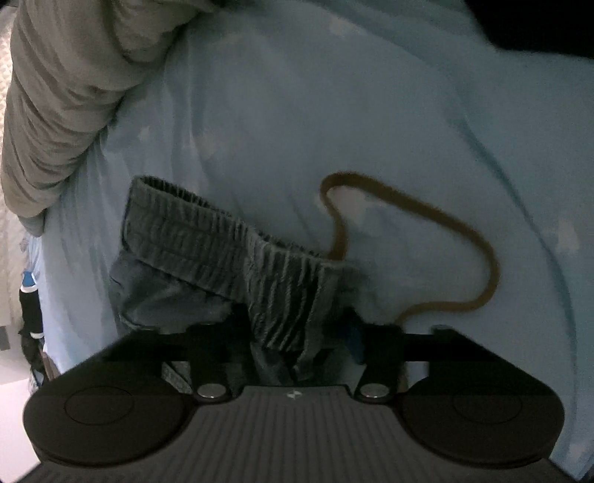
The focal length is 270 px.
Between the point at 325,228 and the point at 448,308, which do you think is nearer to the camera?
the point at 448,308

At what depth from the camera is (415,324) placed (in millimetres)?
147

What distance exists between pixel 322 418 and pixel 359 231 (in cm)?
12.7

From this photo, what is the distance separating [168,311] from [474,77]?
227 mm

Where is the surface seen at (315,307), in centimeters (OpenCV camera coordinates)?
(0.9, 2.7, 10.8)

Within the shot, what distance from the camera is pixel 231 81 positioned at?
0.671 ft

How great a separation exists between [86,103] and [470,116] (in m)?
0.36

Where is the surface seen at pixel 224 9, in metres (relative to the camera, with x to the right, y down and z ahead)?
(-0.072, -0.244, 0.207)

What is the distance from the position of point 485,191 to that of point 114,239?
1.288ft

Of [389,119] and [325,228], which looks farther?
[325,228]

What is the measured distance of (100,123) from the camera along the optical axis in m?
0.28

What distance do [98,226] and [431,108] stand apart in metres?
0.43

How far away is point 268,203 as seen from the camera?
7.62 inches

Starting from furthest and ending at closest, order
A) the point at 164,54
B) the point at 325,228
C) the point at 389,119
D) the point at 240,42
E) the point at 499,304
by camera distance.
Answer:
the point at 164,54 > the point at 240,42 > the point at 325,228 > the point at 389,119 > the point at 499,304

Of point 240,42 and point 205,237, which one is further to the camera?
point 240,42

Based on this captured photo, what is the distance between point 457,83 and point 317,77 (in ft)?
0.31

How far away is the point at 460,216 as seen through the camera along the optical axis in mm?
132

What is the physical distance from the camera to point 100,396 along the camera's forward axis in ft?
0.15

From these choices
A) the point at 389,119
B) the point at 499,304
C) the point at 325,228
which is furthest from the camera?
the point at 325,228

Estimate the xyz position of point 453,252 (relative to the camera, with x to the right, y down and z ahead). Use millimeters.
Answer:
(90, 6, 135)

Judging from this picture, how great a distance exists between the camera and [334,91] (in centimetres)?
16.2

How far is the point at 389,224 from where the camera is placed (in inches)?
6.02

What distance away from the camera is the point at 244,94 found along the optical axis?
19.8cm
